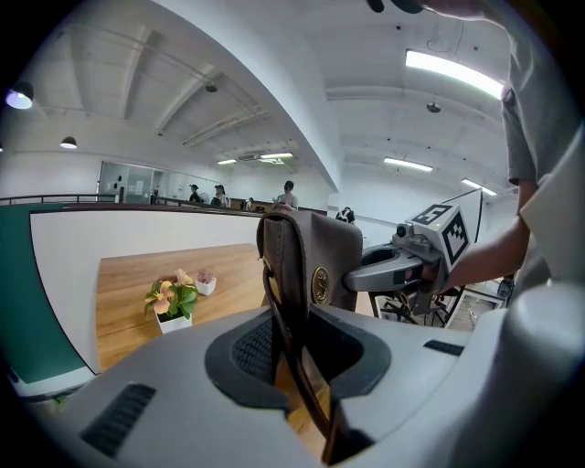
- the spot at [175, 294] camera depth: 20.0cm.
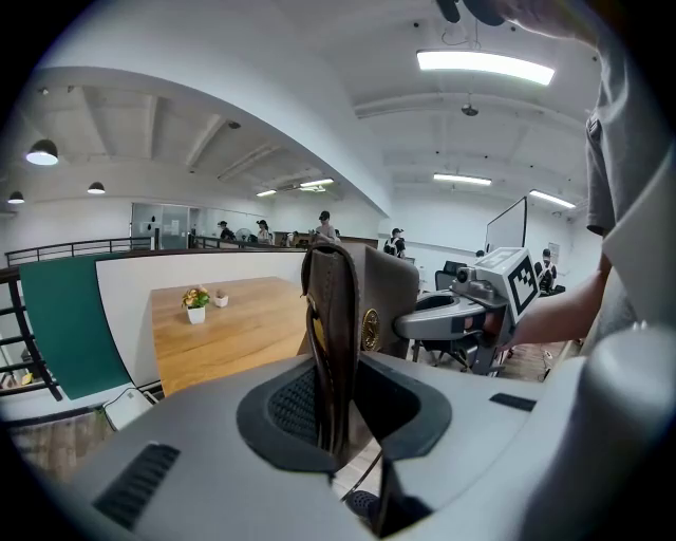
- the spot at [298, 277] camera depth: 181.1cm.
